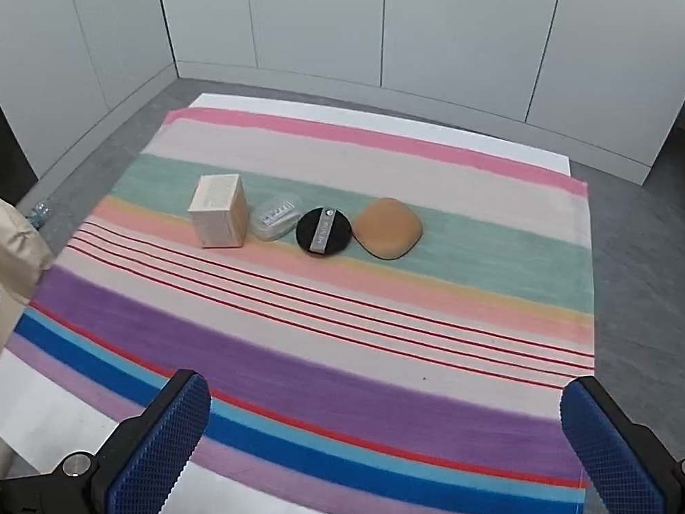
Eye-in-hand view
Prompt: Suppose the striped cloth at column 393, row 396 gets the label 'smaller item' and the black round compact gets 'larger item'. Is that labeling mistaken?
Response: Yes

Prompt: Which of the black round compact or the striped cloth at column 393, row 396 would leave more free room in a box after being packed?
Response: The black round compact

